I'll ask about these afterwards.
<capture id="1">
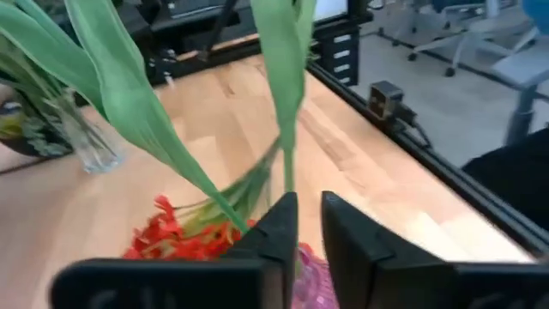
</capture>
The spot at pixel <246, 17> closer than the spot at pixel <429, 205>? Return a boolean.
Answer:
false
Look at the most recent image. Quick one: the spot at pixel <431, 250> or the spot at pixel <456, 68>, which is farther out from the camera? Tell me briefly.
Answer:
The spot at pixel <456, 68> is further.
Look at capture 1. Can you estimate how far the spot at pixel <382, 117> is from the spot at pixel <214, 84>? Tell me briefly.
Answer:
Best guess: 40.2 cm.
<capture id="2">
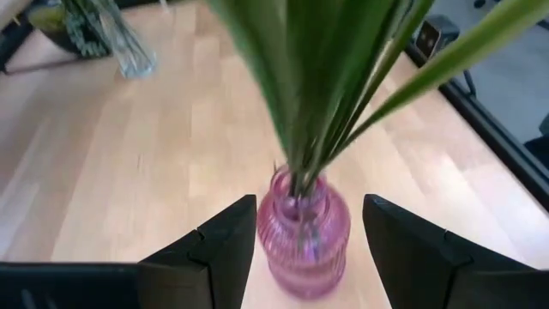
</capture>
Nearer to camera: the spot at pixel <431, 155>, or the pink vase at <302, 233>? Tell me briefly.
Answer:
The pink vase at <302, 233>, I think.
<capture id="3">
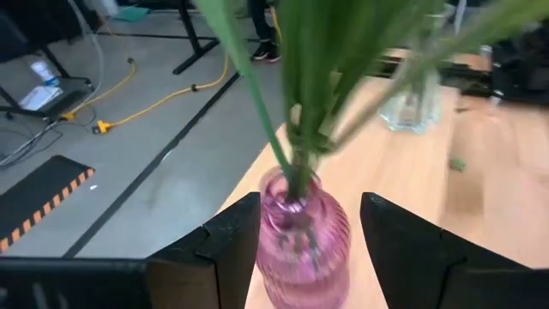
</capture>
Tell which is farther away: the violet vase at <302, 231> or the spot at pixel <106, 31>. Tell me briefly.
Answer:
The spot at pixel <106, 31> sits farther back.
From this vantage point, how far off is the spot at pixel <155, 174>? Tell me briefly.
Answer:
Approximately 197.2 cm.
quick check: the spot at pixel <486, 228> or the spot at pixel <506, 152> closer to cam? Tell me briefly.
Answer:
Looks like the spot at pixel <486, 228>.
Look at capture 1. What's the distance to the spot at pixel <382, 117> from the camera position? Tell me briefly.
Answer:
Estimated at 40.7 cm.
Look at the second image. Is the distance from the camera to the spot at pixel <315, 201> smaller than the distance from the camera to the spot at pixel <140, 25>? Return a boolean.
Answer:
true
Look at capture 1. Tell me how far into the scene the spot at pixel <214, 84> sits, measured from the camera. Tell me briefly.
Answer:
64.7 cm or so.
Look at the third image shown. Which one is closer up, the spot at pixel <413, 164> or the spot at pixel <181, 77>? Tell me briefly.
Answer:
That's the spot at pixel <413, 164>.
